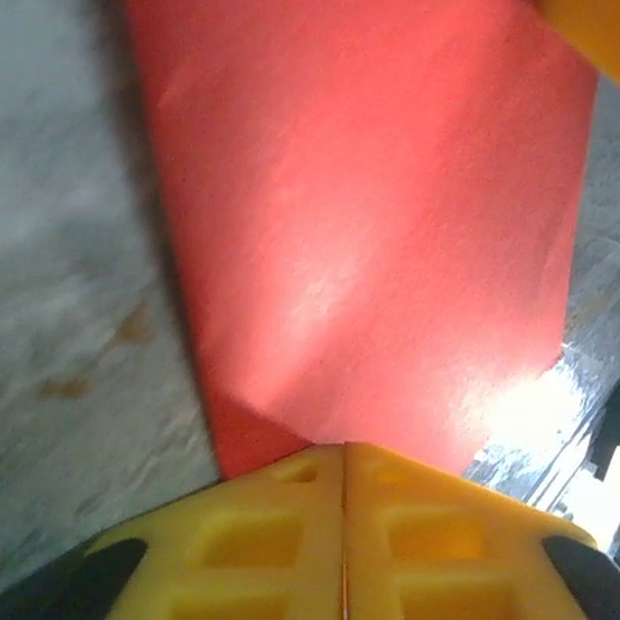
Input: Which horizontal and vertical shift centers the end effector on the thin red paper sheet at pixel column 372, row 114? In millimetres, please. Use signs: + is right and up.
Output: (3, 55)
